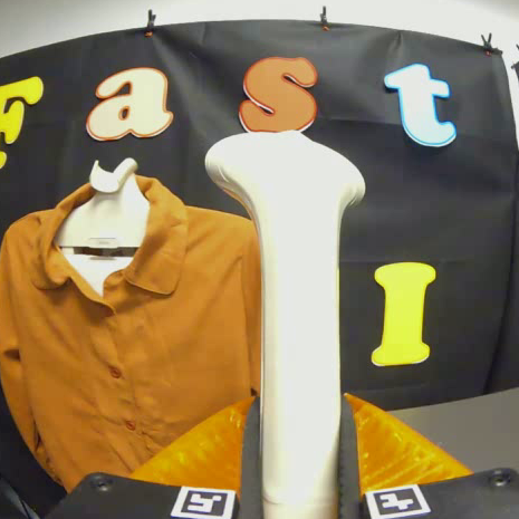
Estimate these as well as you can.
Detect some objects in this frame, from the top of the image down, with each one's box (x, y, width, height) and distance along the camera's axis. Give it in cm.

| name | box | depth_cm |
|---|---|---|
| orange letter | [239, 57, 78, 75] | 85.3 |
| blue letter | [384, 64, 72, 83] | 88.3 |
| yellow letter | [87, 67, 87, 74] | 80.6 |
| white clothes hanger | [55, 158, 96, 137] | 43.0 |
| yellow letter | [372, 262, 63, 104] | 89.7 |

